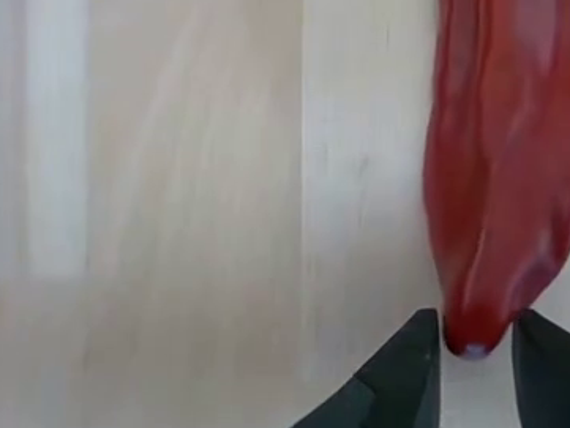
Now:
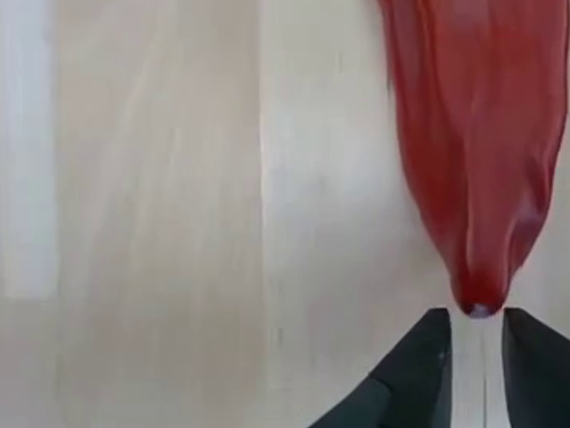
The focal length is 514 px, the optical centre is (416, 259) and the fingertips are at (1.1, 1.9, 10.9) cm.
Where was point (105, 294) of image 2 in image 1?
[133, 279]
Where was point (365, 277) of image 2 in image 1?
[408, 264]
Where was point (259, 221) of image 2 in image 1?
[298, 202]
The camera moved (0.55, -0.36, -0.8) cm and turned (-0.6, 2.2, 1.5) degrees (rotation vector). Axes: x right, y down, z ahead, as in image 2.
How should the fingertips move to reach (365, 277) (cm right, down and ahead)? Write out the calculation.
Same point in image 1: (408, 264)
Lens distortion: small
With the camera's turn undone = (408, 264) rotated by (0.6, -2.2, -1.5) degrees = (388, 259)
Shift in x = 388 - 365 = 23 px
Pixels from centre = 388 - 416 = -28 px
Depth = (focal length × move right - pixels from centre × move ahead) / shift = (514 × 0.55 - (-28) × (-0.8)) / 23 = (282.7 - 22.4) / 23 = 260.3 / 23 = 11.3 cm
Right of the camera = (x - centre x) × depth / focal length = (365 - 416) × 11.3 / 514 = -1.1 cm
Down from the camera = (y - centre y) × depth / focal length = (277 - 259) × 11.3 / 514 = 0.4 cm
From the fingertips = (right, down, depth) - fingertips = (-1.1, 0.4, 11.3) - (1.1, 1.9, 10.9) = (-2.2, -1.5, 0.4) cm
Between the fingers? maybe
